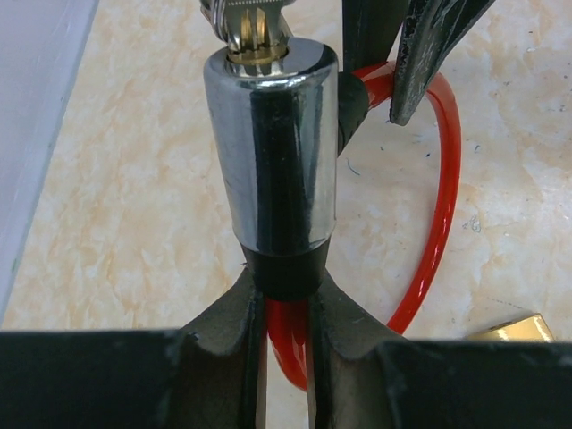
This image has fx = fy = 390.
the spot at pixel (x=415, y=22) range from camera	10.9 cm
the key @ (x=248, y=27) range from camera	6.9 cm
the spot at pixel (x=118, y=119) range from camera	41.1 cm
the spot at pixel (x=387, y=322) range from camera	28.1 cm
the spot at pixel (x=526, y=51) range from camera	28.3 cm
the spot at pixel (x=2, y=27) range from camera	40.0 cm
